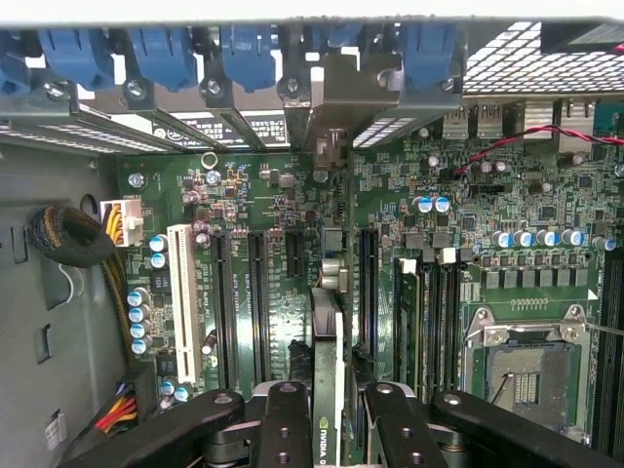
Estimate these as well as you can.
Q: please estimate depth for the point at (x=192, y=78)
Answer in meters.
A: The camera is 0.092 meters from the point at (x=192, y=78).
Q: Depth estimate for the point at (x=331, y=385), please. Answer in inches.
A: 5.4 inches from the camera.
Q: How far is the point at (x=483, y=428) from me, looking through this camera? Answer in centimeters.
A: Estimated at 8.7 centimeters.
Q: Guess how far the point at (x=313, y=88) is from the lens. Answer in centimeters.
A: Maybe 10.0 centimeters.
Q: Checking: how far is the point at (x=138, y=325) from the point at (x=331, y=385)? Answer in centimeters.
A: Close to 12.4 centimeters.
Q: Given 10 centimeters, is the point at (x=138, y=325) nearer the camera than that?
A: No.
